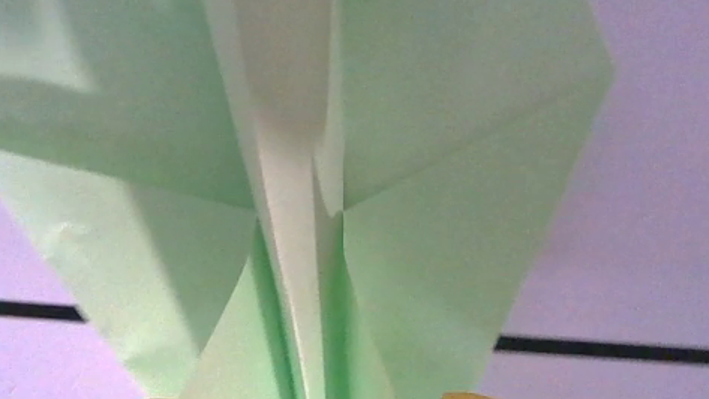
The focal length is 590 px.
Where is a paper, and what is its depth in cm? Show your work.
Position in the image: (370, 50)
Edge pixels: (6, 204), (553, 204)
Size in pixels = 553 − 6 = 547 px
True size ≈ 11.7 cm
Distance = focal length × true size ÷ size in pixels = 590 × 11.7 ÷ 547 = 12.6 cm
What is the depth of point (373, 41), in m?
0.120
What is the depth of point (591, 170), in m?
0.121
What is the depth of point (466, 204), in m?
0.120
